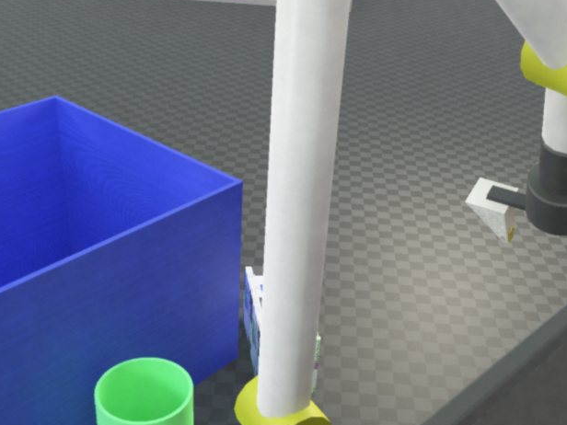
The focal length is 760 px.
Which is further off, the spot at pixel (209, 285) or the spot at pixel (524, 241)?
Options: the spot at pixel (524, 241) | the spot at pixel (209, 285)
the spot at pixel (524, 241)

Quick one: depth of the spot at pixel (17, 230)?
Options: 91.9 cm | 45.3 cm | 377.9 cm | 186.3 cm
91.9 cm

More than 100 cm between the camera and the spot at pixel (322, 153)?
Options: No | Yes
No

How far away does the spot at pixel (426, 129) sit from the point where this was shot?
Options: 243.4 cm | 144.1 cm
144.1 cm

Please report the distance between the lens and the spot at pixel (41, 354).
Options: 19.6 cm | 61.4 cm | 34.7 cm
61.4 cm

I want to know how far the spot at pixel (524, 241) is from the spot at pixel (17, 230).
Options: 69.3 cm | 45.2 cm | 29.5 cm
69.3 cm

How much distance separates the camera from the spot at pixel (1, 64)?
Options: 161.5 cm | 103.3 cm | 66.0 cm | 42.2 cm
161.5 cm

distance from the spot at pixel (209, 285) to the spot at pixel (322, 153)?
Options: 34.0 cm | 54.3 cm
34.0 cm

